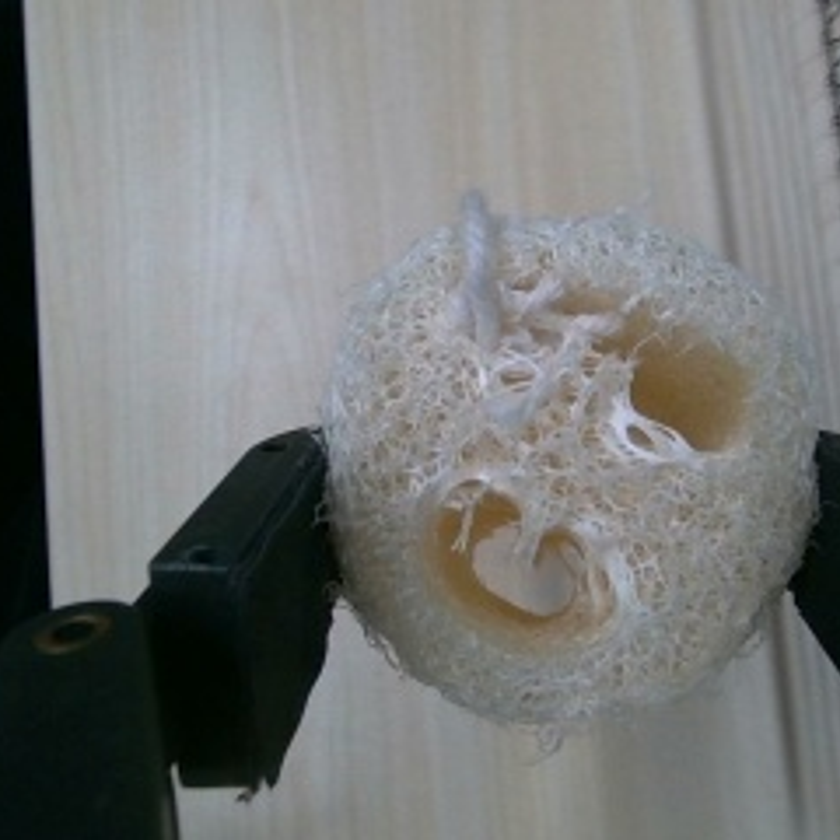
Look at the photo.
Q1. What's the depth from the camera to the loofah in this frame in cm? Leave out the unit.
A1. 8

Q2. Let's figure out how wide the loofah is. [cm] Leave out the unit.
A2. 6

